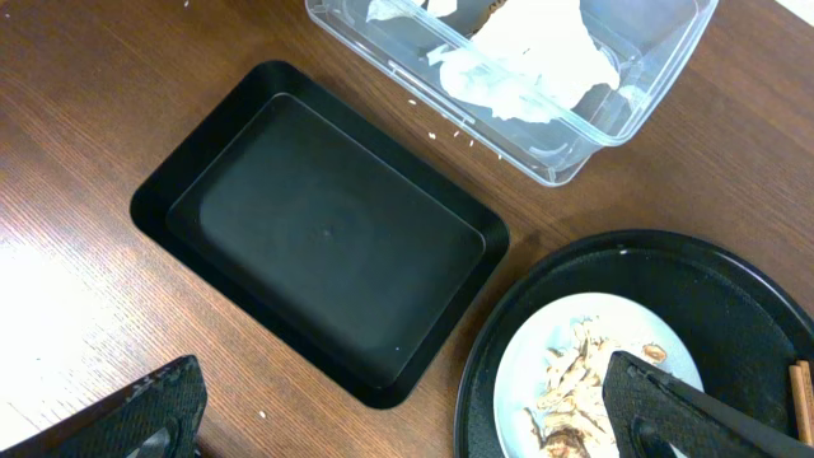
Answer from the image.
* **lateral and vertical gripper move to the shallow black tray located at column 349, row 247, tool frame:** 0.053 m left / 0.107 m down
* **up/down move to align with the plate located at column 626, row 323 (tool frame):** 0.168 m down
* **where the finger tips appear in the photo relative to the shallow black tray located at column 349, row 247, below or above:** below
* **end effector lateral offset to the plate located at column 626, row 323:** 0.198 m right
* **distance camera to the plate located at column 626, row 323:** 0.372 m
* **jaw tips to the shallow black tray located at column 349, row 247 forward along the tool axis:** 0.258 m
